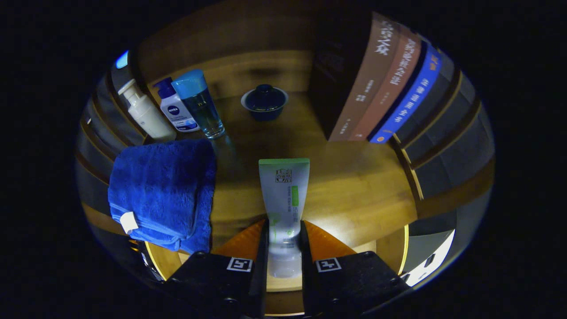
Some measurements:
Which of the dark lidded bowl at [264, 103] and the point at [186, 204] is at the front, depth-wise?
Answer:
the point at [186, 204]
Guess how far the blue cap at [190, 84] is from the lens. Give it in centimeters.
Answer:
11.0 cm
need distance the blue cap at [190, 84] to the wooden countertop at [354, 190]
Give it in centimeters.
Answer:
26.4 cm
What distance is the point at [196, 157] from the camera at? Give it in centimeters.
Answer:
14.7 cm
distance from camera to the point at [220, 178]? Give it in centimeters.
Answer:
19.3 cm
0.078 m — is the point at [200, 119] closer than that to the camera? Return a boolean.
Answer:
false
